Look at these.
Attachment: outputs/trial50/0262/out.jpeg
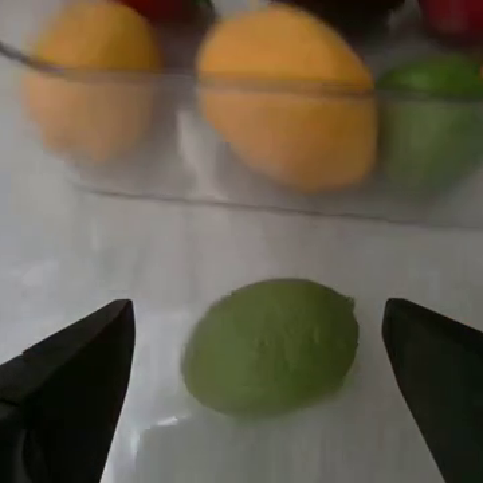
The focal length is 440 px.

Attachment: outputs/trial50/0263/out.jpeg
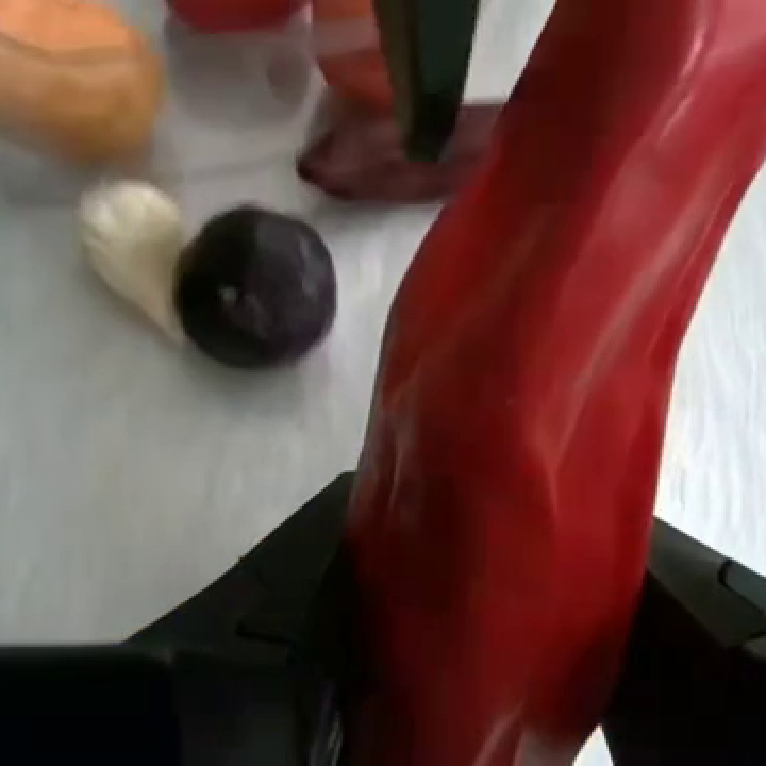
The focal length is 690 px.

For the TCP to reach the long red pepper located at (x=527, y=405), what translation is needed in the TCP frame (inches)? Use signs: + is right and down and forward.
0.1, -1.2, -1.4
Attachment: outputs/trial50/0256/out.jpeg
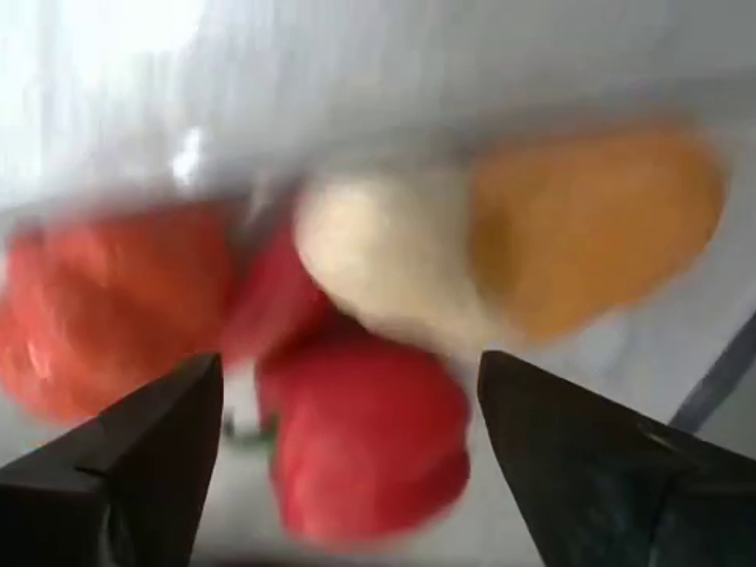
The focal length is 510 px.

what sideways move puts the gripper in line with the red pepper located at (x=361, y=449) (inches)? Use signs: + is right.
0.4
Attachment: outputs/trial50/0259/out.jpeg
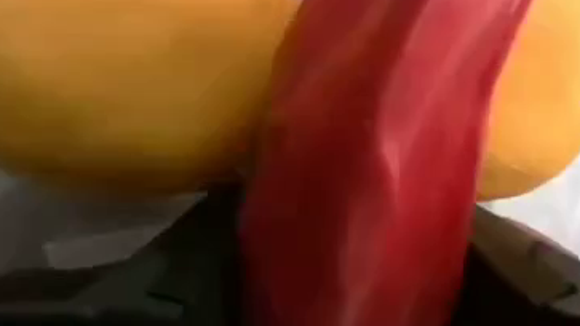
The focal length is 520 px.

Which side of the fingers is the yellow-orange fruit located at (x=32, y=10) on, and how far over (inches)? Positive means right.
-1.8
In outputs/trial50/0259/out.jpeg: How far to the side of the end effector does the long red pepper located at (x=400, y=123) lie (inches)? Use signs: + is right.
0.2
